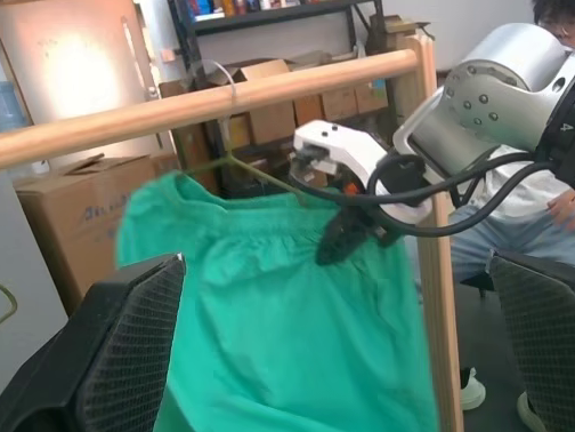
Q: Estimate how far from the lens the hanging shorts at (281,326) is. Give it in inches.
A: It's 15.5 in away.
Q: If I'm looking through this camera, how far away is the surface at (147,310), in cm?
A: About 8.3 cm from the camera.
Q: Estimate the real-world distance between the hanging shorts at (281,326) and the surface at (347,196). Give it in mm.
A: It's about 149 mm.
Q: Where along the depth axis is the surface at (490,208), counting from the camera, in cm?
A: Estimated at 27.2 cm.
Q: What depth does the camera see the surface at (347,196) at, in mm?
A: Around 305 mm.
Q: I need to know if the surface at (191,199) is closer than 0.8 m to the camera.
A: yep
